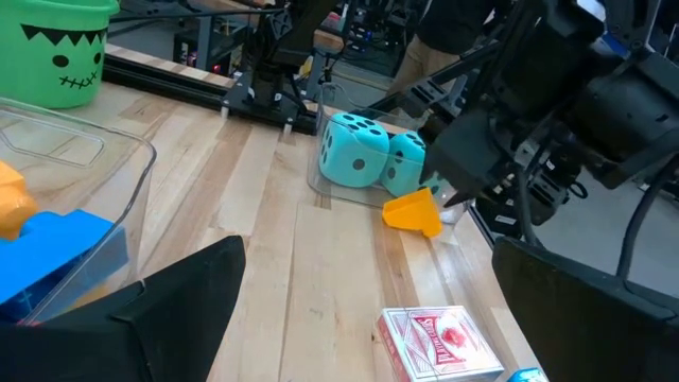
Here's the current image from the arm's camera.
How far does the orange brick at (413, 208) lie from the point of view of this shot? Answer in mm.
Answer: Approx. 434 mm.
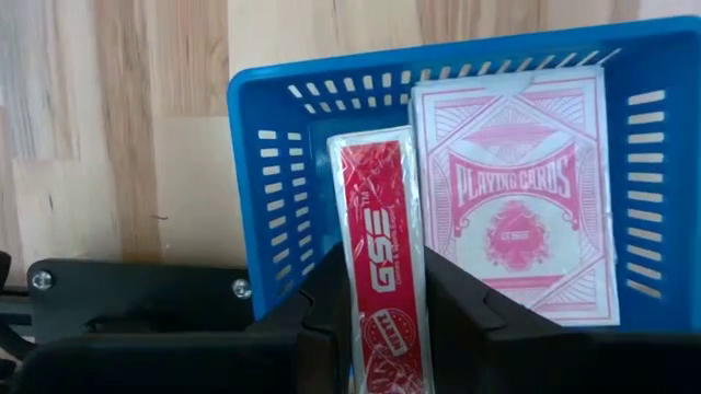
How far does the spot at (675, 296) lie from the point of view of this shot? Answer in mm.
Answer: Approx. 120 mm.
